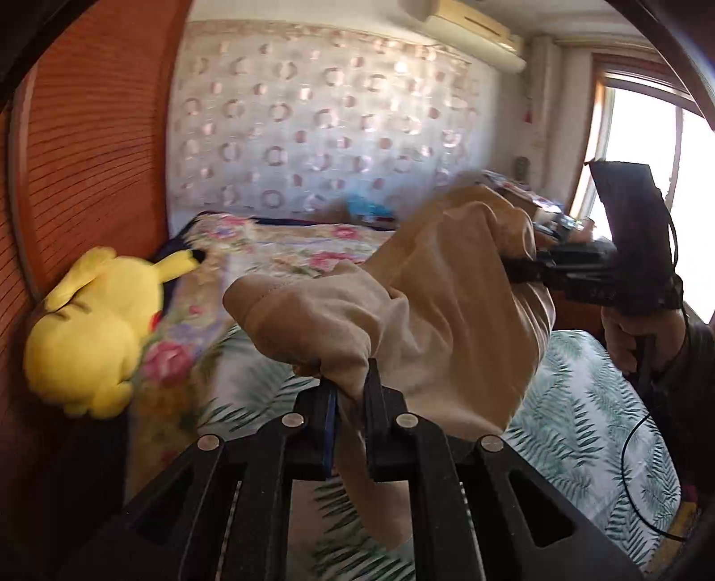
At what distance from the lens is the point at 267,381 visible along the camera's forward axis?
0.771ft

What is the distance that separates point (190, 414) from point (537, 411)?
50.9 cm

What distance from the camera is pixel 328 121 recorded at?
1.541 m

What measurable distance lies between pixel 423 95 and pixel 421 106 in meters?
0.086

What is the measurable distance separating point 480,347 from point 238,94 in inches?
76.38

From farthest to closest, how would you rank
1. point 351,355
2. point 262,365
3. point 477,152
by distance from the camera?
1. point 477,152
2. point 262,365
3. point 351,355

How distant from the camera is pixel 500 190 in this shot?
1.671 meters

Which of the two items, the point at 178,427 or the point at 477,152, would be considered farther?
the point at 477,152

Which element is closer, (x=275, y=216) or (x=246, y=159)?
(x=246, y=159)

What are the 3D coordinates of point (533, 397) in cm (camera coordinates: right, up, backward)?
(21.6, -11.4, -25.8)

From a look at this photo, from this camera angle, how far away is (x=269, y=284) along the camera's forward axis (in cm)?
11.4

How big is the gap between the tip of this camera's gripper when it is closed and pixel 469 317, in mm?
85

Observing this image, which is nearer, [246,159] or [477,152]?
[246,159]

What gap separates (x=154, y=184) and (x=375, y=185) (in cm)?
148.2

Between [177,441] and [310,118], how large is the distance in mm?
1834

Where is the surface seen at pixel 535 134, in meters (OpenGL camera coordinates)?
(1.433, 1.278, -1.485)

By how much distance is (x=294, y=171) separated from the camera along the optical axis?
5.559 ft

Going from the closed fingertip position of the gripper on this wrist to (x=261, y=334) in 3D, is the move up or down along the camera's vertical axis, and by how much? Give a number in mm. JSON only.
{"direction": "up", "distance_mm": 21}

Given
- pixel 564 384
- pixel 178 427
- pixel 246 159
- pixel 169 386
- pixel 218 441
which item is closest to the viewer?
pixel 218 441

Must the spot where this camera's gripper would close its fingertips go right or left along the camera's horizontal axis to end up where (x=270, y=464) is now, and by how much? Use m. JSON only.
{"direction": "left", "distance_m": 0.019}

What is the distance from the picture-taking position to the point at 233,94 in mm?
1290

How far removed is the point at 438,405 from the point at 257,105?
1.913 m

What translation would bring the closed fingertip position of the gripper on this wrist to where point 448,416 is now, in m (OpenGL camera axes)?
(0.054, -0.029, -0.005)

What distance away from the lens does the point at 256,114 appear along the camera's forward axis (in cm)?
141.3

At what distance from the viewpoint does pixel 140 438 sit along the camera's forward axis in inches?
12.23

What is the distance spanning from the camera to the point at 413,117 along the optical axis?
159.8 cm

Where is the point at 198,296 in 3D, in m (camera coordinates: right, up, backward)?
(-0.397, 0.009, -0.647)
